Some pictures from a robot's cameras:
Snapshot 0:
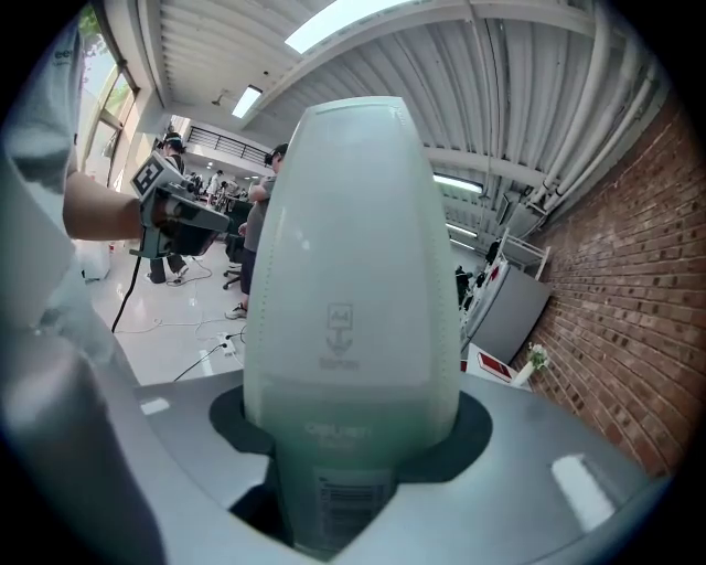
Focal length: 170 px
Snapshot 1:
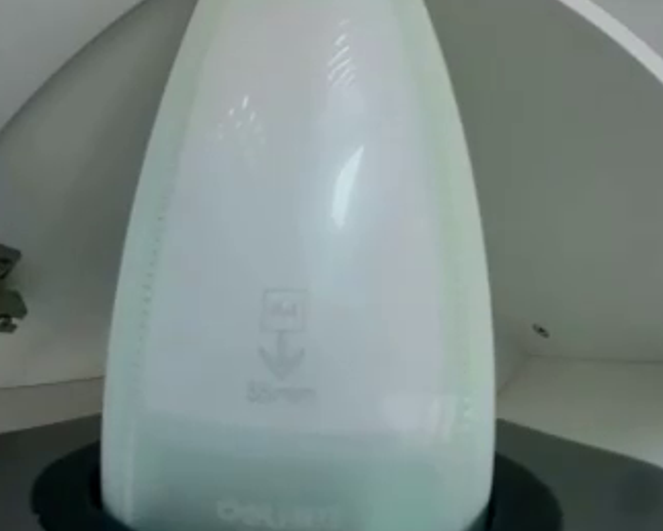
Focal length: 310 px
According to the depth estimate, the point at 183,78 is 6.4 cm from the camera.
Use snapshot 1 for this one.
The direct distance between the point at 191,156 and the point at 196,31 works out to 4.2 cm.
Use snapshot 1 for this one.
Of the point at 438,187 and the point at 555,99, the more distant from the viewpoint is the point at 555,99.
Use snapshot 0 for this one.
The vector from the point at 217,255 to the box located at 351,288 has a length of 348.6 cm.
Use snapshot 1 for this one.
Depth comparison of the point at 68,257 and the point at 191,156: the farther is the point at 68,257.
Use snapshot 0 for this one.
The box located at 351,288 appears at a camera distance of 7.0 cm.
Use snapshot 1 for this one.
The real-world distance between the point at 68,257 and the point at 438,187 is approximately 18.0 cm.
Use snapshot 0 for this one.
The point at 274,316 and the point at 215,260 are 320.6 cm apart.
